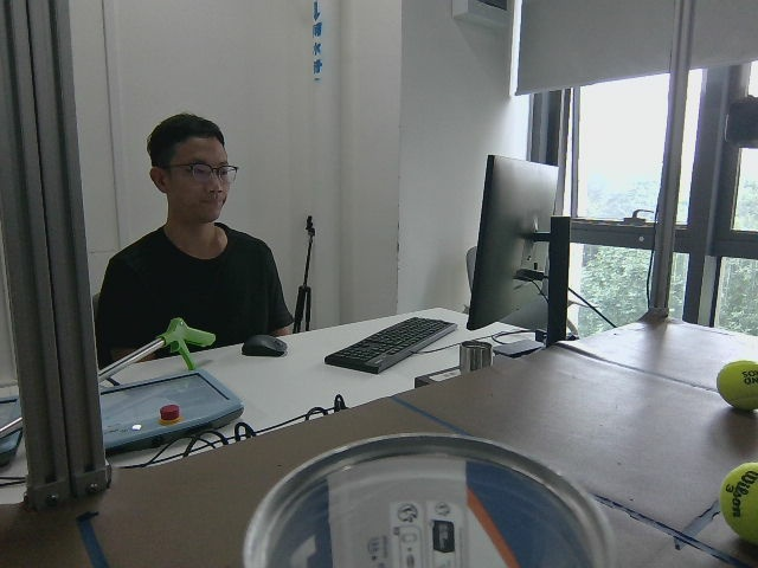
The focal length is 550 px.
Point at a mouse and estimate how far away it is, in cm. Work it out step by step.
Pixel: (258, 346)
Edge pixels: (242, 345), (287, 345)
Span in the image = 287 - 242 = 45 px
True span ≈ 10.4 cm
Depth = focal length × true span / span in the image = 550 × 10.4 / 45 = 127.1 cm
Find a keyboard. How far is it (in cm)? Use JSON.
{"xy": [374, 354], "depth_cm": 124.9}
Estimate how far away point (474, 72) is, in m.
2.590
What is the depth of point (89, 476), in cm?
51.0
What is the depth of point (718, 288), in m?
2.491
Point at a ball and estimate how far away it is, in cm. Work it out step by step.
Pixel: (738, 497)
Edge pixels: (739, 465), (739, 535)
Span in the image = 535 - 465 = 70 px
True span ≈ 5.6 cm
Depth = focal length × true span / span in the image = 550 × 5.6 / 70 = 44.0 cm
